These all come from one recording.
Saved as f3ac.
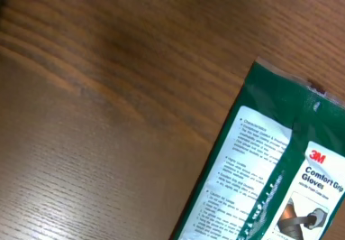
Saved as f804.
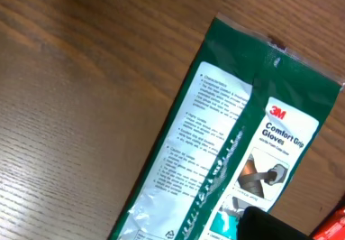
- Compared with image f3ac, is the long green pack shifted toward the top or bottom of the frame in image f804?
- Top
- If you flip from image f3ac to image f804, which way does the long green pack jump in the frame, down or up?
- Up
